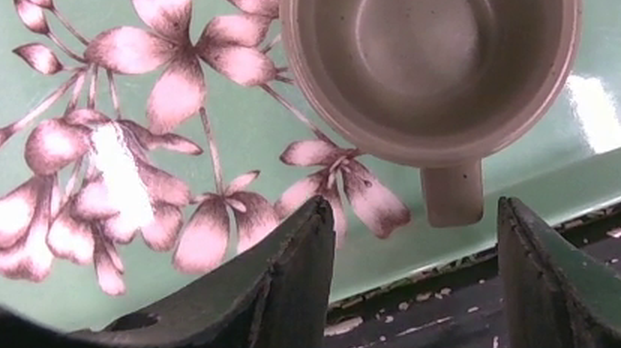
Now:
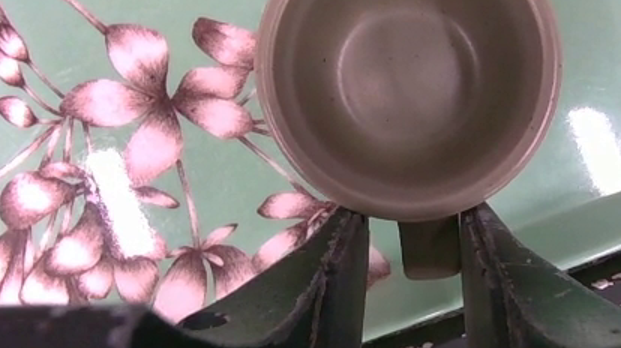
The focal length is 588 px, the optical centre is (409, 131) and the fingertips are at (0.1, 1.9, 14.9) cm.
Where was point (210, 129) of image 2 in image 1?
[233, 77]
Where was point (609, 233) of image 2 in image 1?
out of view
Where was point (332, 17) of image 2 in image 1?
out of view
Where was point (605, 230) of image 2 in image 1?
[619, 178]
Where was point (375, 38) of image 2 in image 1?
out of view
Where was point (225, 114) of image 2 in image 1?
[248, 62]
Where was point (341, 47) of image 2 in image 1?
[359, 2]
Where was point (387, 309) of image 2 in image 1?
[408, 255]
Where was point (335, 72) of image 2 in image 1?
[353, 28]
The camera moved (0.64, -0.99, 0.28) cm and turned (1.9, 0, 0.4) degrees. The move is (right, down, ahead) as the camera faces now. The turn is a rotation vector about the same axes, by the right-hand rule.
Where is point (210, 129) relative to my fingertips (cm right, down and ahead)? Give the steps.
Same point in image 1: (233, 77)
Lens distortion: small
With the camera's turn undone = (233, 77) rotated by (-1.9, 0, -0.4) degrees = (233, 98)
Shift in y = 98 - 129 = -31 px
Pixels from centre = 98 - 131 = -33 px
Depth = (focal length * move down - pixels from centre * move ahead) / shift = (588 * (-0.99) - (-33) * 0.28) / (-31) = (-582.12 - (-9.24)) / (-31) = -572.88 / (-31) = 18.5 cm
Right of the camera = (x - centre x) * depth / focal length = (210 - 409) * 18.5 / 588 = -6.3 cm
Down from the camera = (y - centre y) * depth / focal length = (129 - 131) * 18.5 / 588 = -0.1 cm
Offset = (right, down, depth) - fingertips = (-6.3, -0.1, 18.5) - (0.1, 1.9, 14.9) = (-6.4, -2.0, 3.6) cm
Between the fingers? no
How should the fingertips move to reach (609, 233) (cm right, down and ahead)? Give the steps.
Same point in image 1: out of view, so can't triangulate
Depth ≈ 17.1 cm
Right of the camera = (x - centre x) * depth / focal length = (609 - 409) * 17.1 / 588 = 5.8 cm
Down from the camera = (y - centre y) * depth / focal length = (233 - 131) * 17.1 / 588 = 3.0 cm
Offset = (right, down, depth) - fingertips = (5.8, 3.0, 17.1) - (0.1, 1.9, 14.9) = (5.7, 1.1, 2.2) cm
Between the fingers? no
